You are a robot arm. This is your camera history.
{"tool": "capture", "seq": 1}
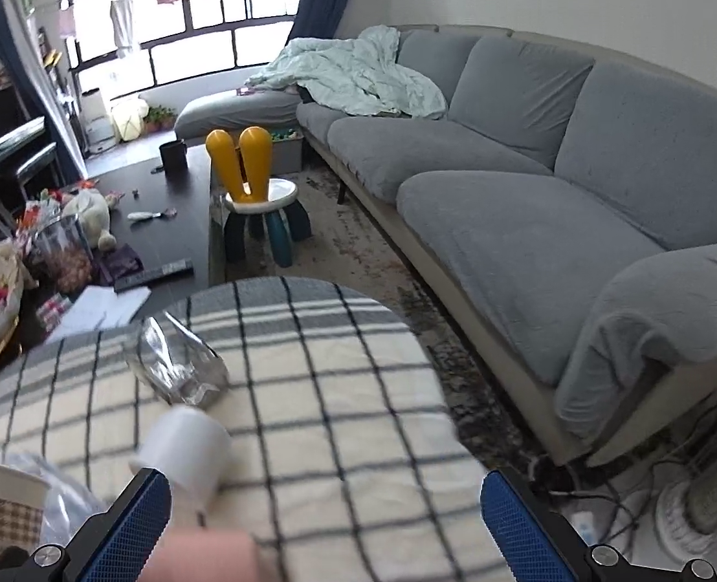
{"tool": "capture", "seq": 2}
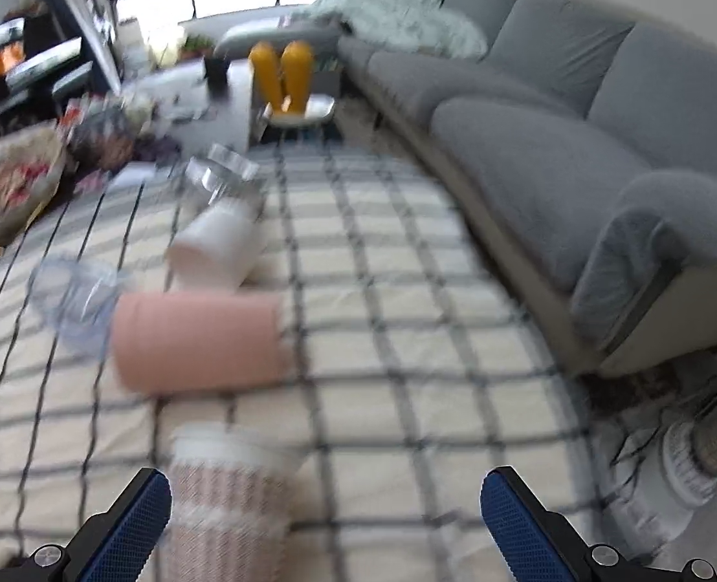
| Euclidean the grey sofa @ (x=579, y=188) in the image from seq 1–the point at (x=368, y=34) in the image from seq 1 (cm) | 203.7 |
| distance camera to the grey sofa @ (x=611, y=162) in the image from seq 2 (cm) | 80.0 |
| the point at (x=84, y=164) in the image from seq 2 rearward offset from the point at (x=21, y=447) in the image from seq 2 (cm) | 53.6 |
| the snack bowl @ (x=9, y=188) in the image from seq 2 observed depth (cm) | 53.0 |
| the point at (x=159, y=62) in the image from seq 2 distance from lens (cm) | 356.6 |
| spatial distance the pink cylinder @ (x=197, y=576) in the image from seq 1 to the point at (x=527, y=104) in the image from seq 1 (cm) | 161.3 |
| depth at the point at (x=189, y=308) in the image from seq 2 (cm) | 23.2 |
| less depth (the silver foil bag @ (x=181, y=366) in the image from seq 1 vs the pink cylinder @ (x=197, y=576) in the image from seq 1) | pink cylinder |
